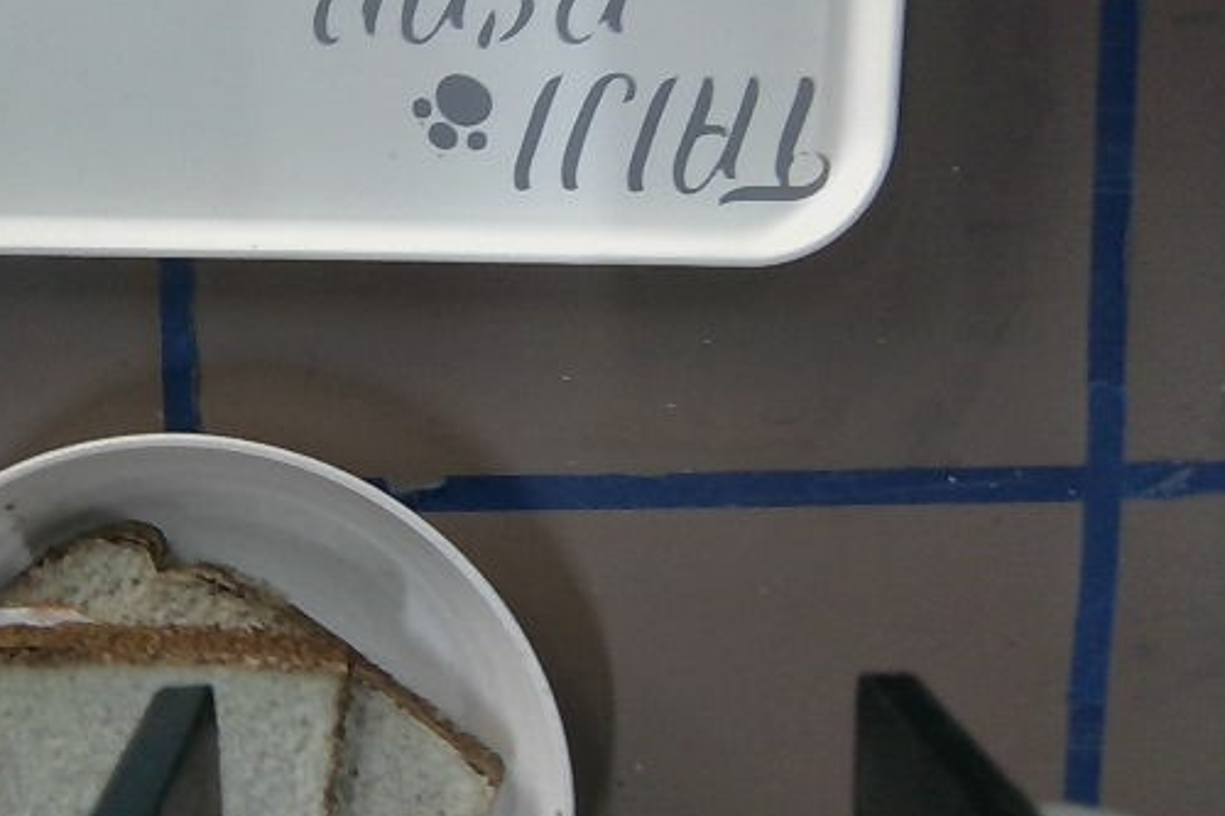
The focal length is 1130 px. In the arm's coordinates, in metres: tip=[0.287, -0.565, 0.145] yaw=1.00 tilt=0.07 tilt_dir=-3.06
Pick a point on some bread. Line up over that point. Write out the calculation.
Bread: pixel (8, 719)
Spot straight below the gripper: (515, 499)
Error right in the picture ≈ -0.122 m
Error up in the picture ≈ -0.044 m
Picture right, in the arm's axes = (cos(yaw), sin(yaw)) = (cos(1.00), sin(1.00)) = (0.540, 0.841)
Picture up, in the arm's axes = (-sin(yaw), cos(yaw)) = (-0.841, 0.540)
Move = error right · picture right + error up · picture up = -0.122 · (0.540, 0.841) + (-0.044) · (-0.841, 0.540) = (-0.029, -0.126) m
Target = tip + move = (0.287, -0.565) + (-0.029, -0.126) = (0.258, -0.691) m
Length of the move = √((-0.029)² + (-0.126)²) = 0.129 m
Lined up already (within 0.02 m)? 0.129 ≥ 0.02, so no
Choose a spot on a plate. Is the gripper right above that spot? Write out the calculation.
Plate: pixel (263, 510)
Spot straight below the gripper: (515, 499)
Error right in the picture ≈ -0.065 m
Error up in the picture ≈ 0.000 m
Picture right, in the arm's axes = (cos(yaw), sin(yaw)) = (cos(1.00), sin(1.00)) = (0.540, 0.841)
Picture up, in the arm's axes = (-sin(yaw), cos(yaw)) = (-0.841, 0.540)
Move = error right · picture right + error up · picture up = -0.065 · (0.540, 0.841) + 0.000 · (-0.841, 0.540) = (-0.035, -0.055) m
Target = tip + move = (0.287, -0.565) + (-0.035, -0.055) = (0.252, -0.620) m
Length of the move = √((-0.035)² + (-0.055)²) = 0.065 m
Lined up (within 0.02 m)? 0.065 ≥ 0.02, so no
